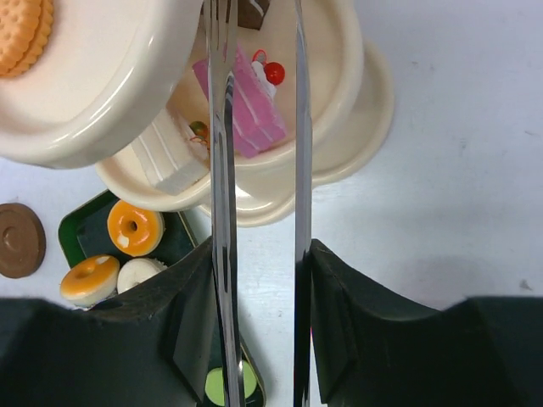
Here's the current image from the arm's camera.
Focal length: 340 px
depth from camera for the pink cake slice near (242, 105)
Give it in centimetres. Depth: 19.3 centimetres.
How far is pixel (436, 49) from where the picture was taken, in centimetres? Somewhere near 31.4 centimetres.
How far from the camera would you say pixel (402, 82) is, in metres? About 0.324 metres.
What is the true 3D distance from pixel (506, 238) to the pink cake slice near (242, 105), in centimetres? The distance is about 27.7 centimetres.
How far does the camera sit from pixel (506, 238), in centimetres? 30.8 centimetres, roughly.
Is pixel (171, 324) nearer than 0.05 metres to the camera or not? No
